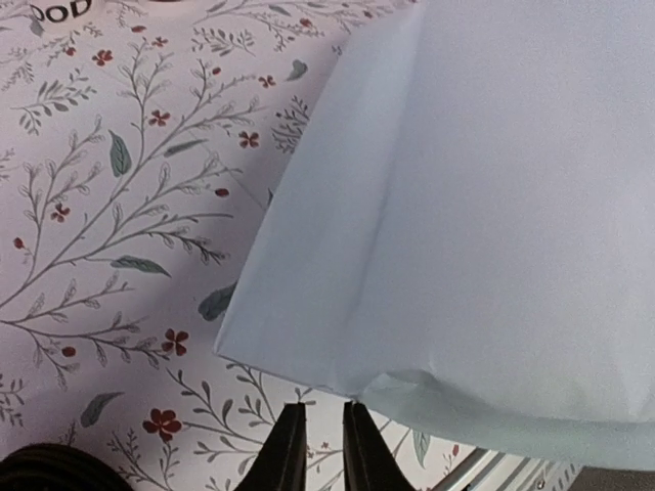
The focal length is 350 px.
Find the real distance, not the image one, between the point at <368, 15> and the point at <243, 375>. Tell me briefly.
My estimate is 13.3 inches.
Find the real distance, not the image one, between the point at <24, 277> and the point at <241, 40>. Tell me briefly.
My estimate is 9.0 inches.
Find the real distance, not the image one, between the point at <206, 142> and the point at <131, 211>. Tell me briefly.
My estimate is 2.5 inches.
